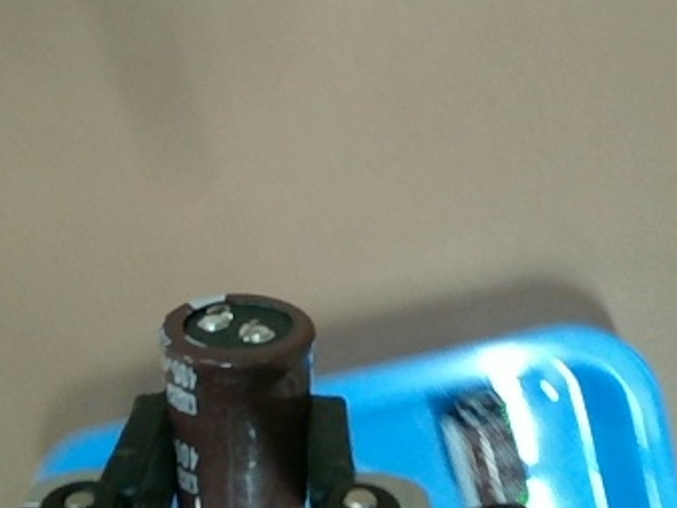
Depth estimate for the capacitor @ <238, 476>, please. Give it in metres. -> 0.149
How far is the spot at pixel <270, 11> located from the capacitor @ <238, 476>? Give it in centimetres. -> 22.2
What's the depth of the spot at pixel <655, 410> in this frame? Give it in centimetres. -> 32.2
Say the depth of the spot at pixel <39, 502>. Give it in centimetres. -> 12.4
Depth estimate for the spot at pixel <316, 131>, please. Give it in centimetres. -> 32.9
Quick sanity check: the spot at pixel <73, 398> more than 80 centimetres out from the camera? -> no
